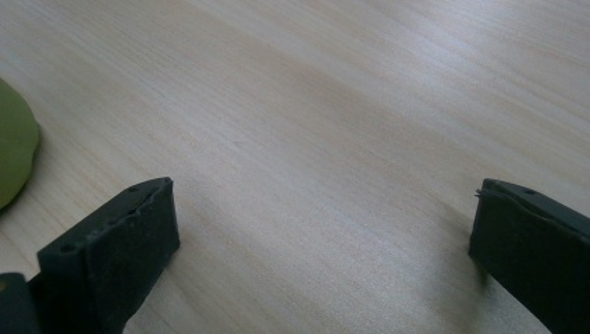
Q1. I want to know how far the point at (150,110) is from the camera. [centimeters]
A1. 12.1 cm

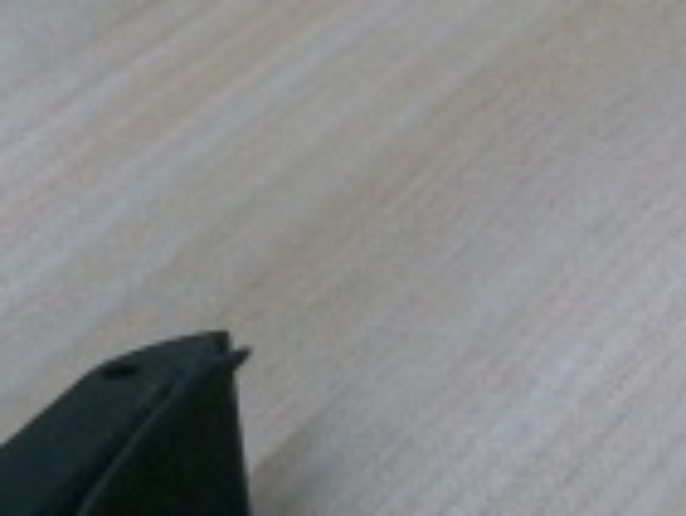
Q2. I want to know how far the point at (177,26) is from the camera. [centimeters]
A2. 14.5 cm

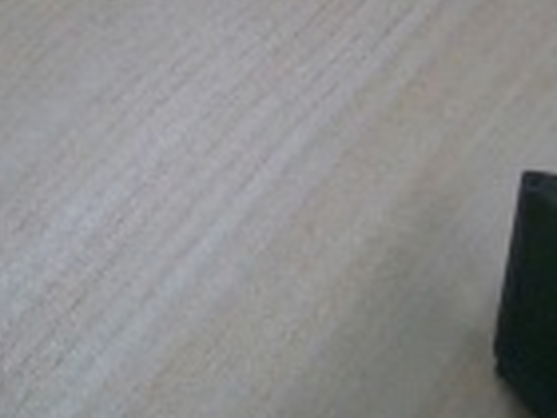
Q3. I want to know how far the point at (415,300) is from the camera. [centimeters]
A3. 11.3 cm

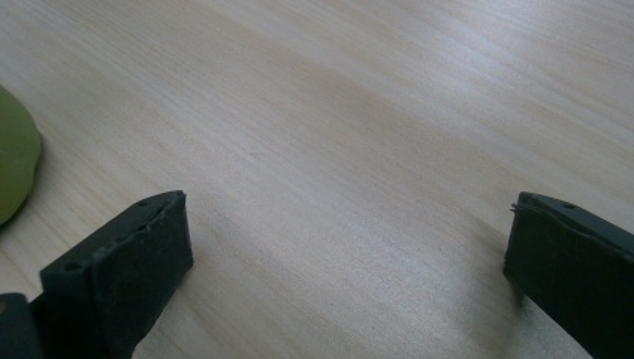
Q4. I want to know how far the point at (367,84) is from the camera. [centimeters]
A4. 12.9 cm

